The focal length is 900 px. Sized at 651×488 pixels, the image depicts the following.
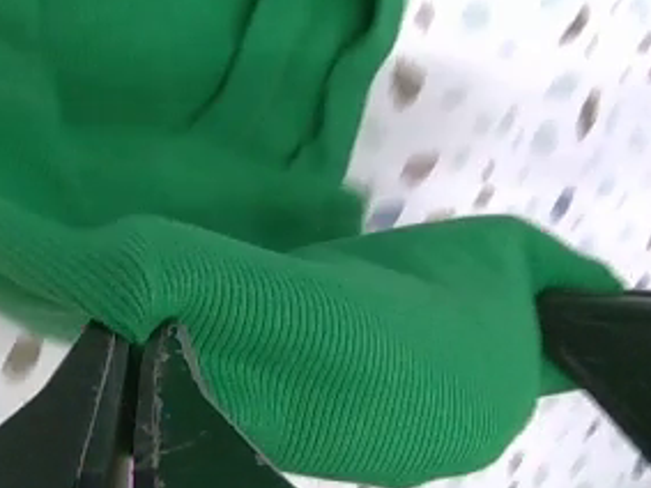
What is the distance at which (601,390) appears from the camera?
0.25 m

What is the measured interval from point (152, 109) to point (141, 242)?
0.16 meters

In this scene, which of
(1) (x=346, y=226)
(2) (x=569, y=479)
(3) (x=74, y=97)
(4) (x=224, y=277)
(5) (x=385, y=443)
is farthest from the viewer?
(2) (x=569, y=479)

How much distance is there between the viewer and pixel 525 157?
0.44 meters

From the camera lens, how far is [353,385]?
6.94 inches

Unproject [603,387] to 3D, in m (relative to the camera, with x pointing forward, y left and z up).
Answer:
(0.251, -0.071, -0.037)

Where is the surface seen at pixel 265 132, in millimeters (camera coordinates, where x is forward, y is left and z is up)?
(323, 22, 40)

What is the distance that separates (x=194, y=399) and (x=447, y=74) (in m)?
0.30

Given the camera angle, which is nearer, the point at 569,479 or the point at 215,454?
the point at 215,454

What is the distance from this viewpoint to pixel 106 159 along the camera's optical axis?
0.28 meters

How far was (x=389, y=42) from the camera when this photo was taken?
343 millimetres

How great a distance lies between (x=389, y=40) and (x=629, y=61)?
0.590ft

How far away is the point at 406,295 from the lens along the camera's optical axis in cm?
19.1

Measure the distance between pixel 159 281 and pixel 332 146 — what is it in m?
0.20

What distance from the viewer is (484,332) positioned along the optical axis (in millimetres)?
207

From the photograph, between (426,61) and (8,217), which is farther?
(426,61)

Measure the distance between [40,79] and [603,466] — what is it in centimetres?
43.3

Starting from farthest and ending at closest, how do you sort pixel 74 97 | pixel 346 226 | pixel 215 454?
pixel 346 226 → pixel 74 97 → pixel 215 454

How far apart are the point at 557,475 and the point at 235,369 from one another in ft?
1.35

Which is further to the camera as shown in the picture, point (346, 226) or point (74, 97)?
point (346, 226)

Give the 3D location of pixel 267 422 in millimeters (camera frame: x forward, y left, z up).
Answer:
(170, 11, -33)

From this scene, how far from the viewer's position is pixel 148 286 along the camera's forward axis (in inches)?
5.54

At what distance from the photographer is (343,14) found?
0.33 metres
